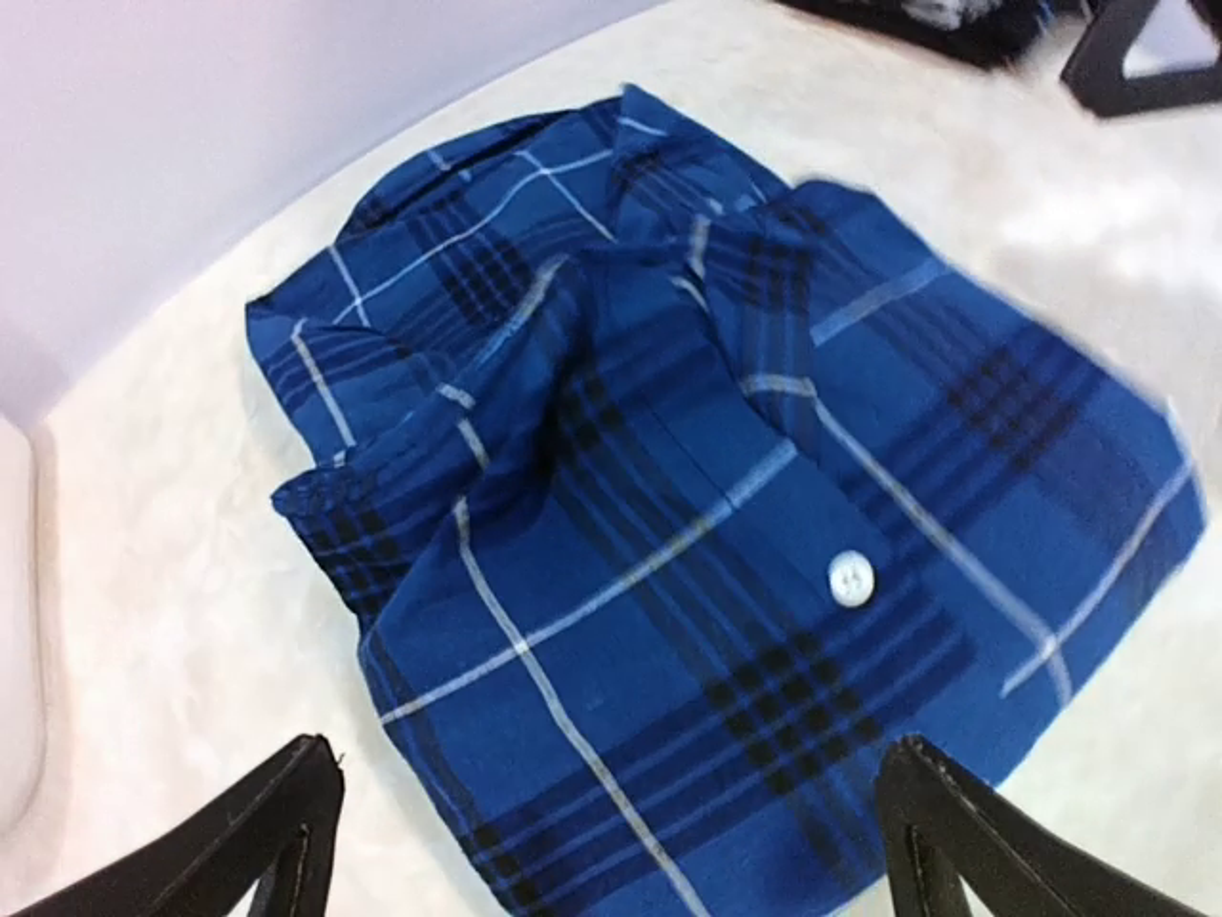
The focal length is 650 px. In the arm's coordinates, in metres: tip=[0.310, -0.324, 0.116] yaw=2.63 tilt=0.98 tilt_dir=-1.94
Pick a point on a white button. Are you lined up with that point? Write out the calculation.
White button: pixel (850, 574)
Spot straight below the gripper: (666, 789)
Error right in the image ≈ 0.054 m
Error up in the image ≈ 0.055 m
Image right, in the arm's axes = (cos(yaw), sin(yaw)) = (cos(2.63), sin(2.63)) = (-0.872, 0.490)
Image up, in the arm's axes = (-sin(yaw), cos(yaw)) = (-0.490, -0.872)
Move = error right · image right + error up · image up = 0.054 · (-0.872, 0.490) + 0.055 · (-0.490, -0.872) = (-0.074, -0.022) m
Target = tip + move = (0.310, -0.324) + (-0.074, -0.022) = (0.236, -0.346) m
Length of the move = √((-0.074)² + (-0.022)²) = 0.077 m
Lined up (within 0.02 m)? 0.077 ≥ 0.02, so no
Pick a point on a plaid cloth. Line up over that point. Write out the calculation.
Plaid cloth: pixel (604, 377)
Spot straight below the gripper: (666, 789)
Error right in the image ≈ -0.013 m
Error up in the image ≈ 0.121 m
Image right, in the arm's axes = (cos(yaw), sin(yaw)) = (cos(2.63), sin(2.63)) = (-0.872, 0.490)
Image up, in the arm's axes = (-sin(yaw), cos(yaw)) = (-0.490, -0.872)
Move = error right · image right + error up · image up = -0.013 · (-0.872, 0.490) + 0.121 · (-0.490, -0.872) = (-0.048, -0.112) m
Target = tip + move = (0.310, -0.324) + (-0.048, -0.112) = (0.262, -0.436) m
Length of the move = √((-0.048)² + (-0.112)²) = 0.122 m
Lined up before moving (within 0.02 m)? 0.122 ≥ 0.02, so no
